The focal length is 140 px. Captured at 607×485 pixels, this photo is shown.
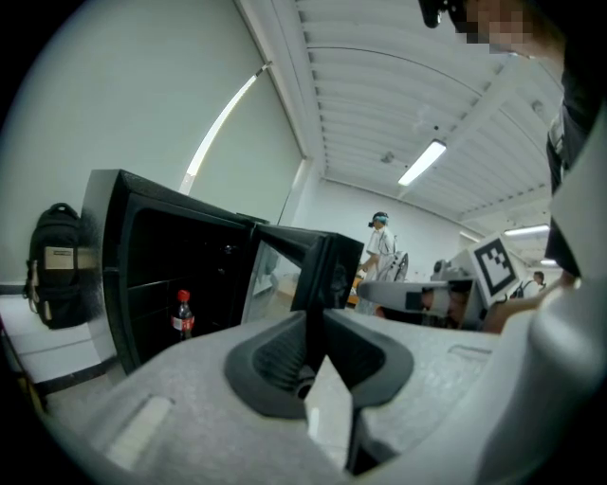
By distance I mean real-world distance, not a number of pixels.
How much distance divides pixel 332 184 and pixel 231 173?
10.060ft

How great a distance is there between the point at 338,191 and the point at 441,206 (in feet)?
9.82

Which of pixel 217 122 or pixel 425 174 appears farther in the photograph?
pixel 425 174

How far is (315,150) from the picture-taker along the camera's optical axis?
266.7 cm

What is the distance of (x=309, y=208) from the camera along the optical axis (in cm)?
372.2

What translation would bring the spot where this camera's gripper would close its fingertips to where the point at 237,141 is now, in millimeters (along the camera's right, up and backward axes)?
(-690, 1008, -1016)

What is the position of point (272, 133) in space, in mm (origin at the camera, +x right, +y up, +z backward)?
(-466, 1393, -1558)

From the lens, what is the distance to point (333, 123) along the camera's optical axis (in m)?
1.99

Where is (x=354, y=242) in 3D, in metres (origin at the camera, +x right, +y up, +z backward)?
(0.037, -0.002, -0.116)

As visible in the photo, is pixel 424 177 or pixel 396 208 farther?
pixel 396 208

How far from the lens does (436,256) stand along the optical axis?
10.660ft

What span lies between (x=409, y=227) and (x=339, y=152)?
105.43 inches

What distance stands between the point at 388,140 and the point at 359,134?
49.2 centimetres

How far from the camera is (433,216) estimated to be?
3.34 meters

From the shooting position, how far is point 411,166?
1.88 metres

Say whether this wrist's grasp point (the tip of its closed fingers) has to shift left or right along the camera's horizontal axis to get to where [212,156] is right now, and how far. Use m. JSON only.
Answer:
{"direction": "left", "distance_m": 0.801}

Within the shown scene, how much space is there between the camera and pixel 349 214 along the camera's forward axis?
3693 mm

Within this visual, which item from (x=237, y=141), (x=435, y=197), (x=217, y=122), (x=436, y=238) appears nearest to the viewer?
(x=217, y=122)

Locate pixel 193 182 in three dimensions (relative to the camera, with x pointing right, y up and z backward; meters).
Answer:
(-0.887, 0.452, -0.877)

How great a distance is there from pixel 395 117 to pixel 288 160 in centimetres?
177.2

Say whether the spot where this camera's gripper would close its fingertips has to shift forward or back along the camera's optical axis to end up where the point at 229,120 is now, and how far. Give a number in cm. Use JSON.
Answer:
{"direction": "forward", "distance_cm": 82.7}

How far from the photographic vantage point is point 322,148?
2.74 metres

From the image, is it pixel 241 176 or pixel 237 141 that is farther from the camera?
pixel 241 176

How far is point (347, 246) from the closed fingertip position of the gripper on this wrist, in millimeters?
54

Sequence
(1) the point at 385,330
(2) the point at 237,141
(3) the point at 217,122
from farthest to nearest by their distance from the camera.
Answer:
(2) the point at 237,141, (3) the point at 217,122, (1) the point at 385,330

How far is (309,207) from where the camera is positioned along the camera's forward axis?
3674 millimetres

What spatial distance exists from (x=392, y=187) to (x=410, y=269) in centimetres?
226.4
